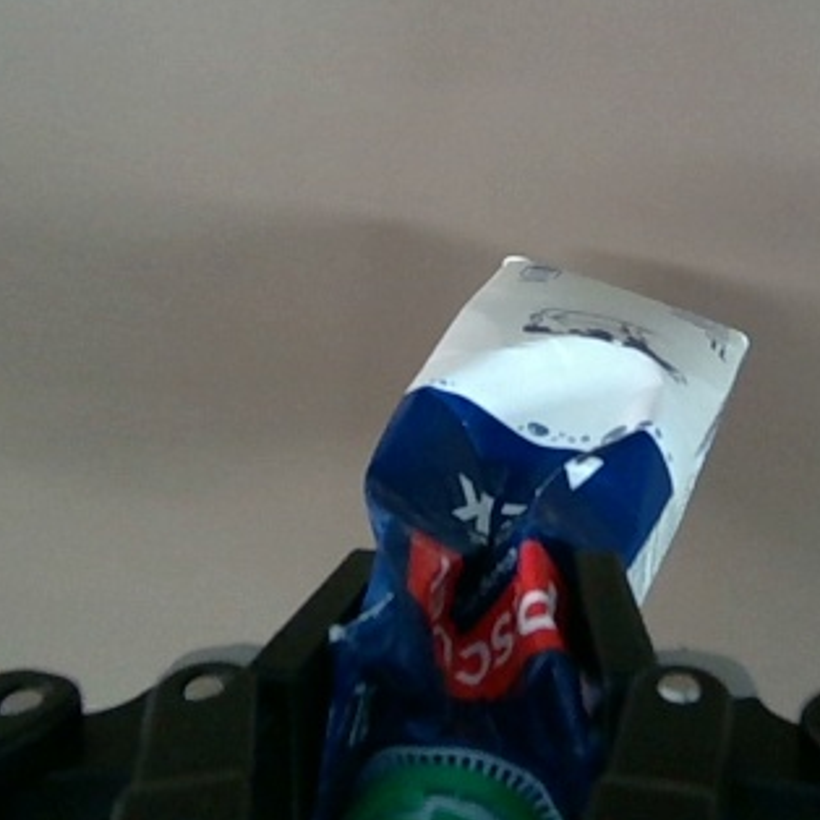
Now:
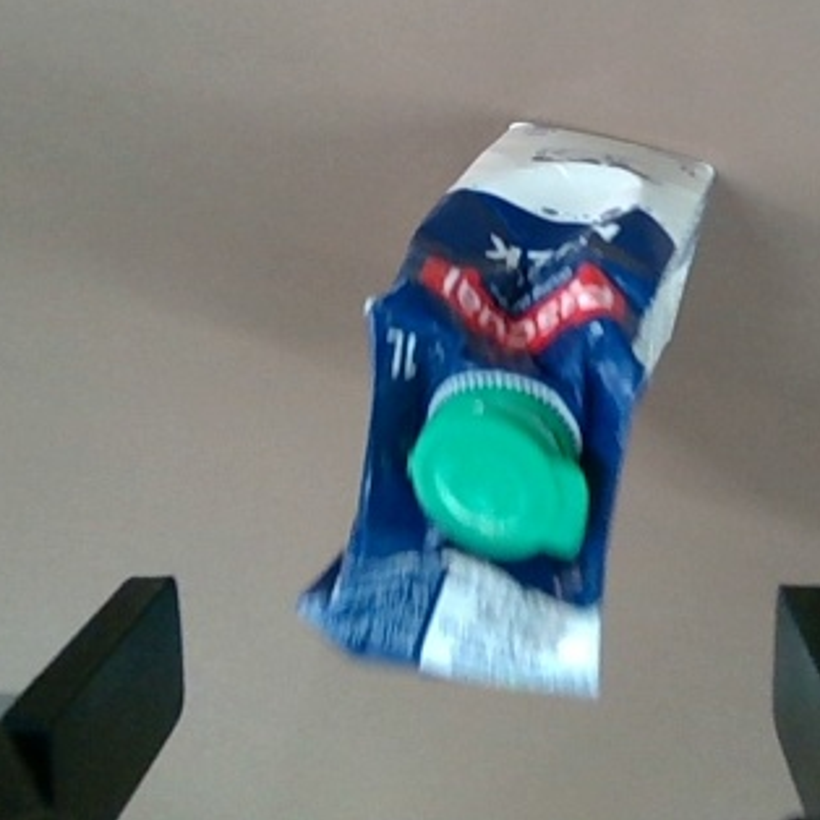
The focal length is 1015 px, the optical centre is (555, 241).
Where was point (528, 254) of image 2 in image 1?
moved
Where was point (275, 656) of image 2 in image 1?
hidden
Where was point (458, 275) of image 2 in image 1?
moved
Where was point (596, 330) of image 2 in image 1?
moved
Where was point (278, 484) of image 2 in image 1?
[231, 611]
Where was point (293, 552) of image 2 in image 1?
hidden
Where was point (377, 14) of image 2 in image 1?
[273, 137]
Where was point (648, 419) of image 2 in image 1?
hidden
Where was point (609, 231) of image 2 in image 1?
moved
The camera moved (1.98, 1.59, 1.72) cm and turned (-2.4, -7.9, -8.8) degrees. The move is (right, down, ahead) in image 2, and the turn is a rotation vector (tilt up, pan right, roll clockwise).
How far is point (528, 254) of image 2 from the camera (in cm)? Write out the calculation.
Same point in image 1: it moved, so can't triangulate
Depth by eye ~ 22.7 cm
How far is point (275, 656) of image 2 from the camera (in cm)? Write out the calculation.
Same point in image 1: hidden, so can't triangulate
Depth by eye ~ 45.7 cm
